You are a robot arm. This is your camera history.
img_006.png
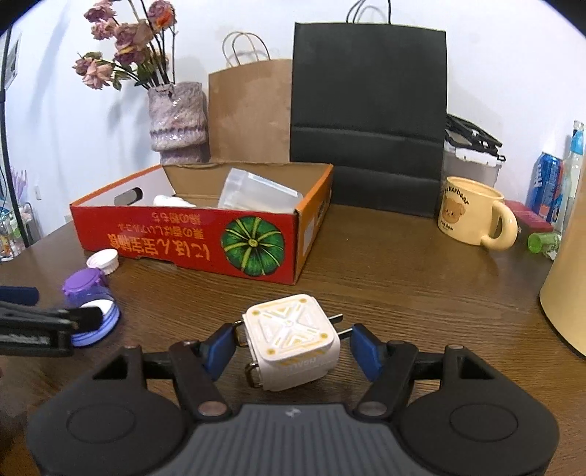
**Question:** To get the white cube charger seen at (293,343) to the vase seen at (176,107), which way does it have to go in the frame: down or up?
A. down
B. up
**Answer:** B

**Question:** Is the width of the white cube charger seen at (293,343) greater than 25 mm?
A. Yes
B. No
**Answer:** A

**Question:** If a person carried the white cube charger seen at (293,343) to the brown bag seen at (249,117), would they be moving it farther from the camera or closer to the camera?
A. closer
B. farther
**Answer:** B

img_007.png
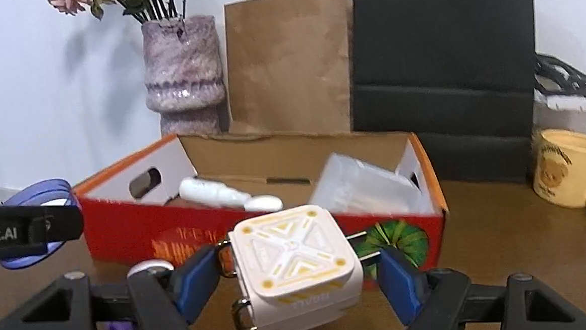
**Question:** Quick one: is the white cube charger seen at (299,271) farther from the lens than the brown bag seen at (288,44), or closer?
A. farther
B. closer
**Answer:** B

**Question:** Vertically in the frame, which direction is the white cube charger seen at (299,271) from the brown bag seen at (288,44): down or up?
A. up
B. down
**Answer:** B

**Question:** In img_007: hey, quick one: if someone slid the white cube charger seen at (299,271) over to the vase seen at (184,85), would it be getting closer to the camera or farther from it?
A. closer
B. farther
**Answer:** B

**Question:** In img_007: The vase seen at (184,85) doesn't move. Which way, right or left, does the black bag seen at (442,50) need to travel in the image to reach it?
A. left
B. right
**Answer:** A

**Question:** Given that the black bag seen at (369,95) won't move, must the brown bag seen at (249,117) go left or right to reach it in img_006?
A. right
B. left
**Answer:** A

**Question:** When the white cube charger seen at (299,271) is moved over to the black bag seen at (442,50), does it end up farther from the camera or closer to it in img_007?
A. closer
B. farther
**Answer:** B

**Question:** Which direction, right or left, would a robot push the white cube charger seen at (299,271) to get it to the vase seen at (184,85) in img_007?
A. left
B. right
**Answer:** A

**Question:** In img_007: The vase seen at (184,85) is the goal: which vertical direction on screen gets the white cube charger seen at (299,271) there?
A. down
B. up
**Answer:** B

